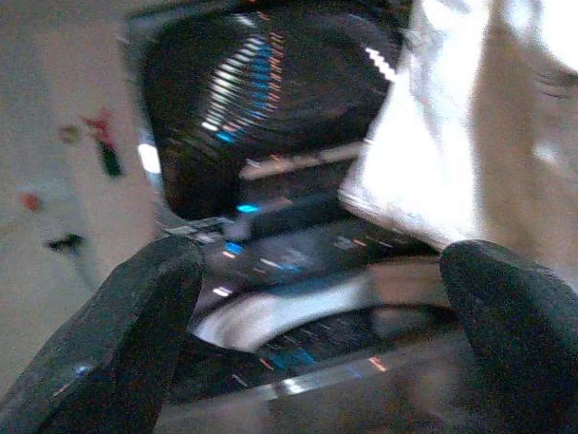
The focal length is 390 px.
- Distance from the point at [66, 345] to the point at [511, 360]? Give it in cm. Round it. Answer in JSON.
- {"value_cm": 8}
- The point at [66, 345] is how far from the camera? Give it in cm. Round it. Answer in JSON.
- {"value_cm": 6}
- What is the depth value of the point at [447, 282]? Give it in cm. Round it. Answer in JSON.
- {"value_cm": 10}
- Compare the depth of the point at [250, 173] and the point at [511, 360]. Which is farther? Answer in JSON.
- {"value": "point at [250, 173]"}
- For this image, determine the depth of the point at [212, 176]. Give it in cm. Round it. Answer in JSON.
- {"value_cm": 58}
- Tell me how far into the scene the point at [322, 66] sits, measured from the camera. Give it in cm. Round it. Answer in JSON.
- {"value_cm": 58}
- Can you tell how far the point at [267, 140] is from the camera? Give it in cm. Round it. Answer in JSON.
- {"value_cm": 58}
